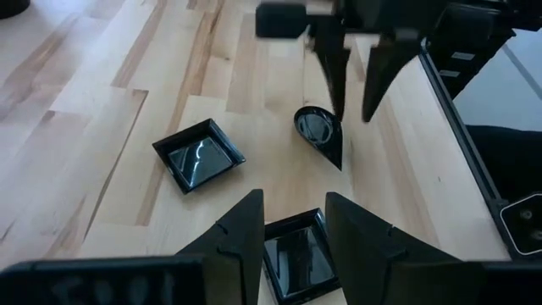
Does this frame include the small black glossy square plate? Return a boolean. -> true
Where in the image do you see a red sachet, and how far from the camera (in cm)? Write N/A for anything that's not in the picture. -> N/A
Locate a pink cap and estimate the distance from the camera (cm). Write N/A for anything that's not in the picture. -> N/A
